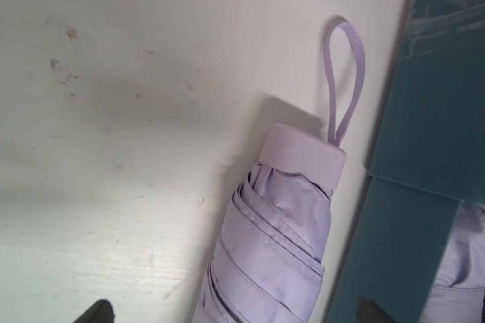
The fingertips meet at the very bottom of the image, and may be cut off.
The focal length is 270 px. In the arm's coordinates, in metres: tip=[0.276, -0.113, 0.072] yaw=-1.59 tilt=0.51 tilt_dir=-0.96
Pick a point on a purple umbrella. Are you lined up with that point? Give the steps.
Purple umbrella: at (264, 271)
Spot straight below the gripper: (192, 233)
Offset right in the picture ≈ 0.029 m
Offset up in the picture ≈ -0.011 m
Picture right, in the arm's axes = (cos(yaw), sin(yaw)) = (cos(-1.59), sin(-1.59)) = (-0.019, -1.000)
Picture up, in the arm's axes = (-sin(yaw), cos(yaw)) = (1.000, -0.019)
Move = offset right × picture right + offset up × picture up = 0.029 × (-0.019, -1.000) + (-0.011) × (1.000, -0.019) = (-0.012, -0.029) m
Goal = tip + move = (0.276, -0.113) + (-0.012, -0.029) = (0.264, -0.142) m
Length of the move = √((-0.012)² + (-0.029)²) = 0.031 m
Lined up (within 0.02 m)? 0.031 ≥ 0.02, so no
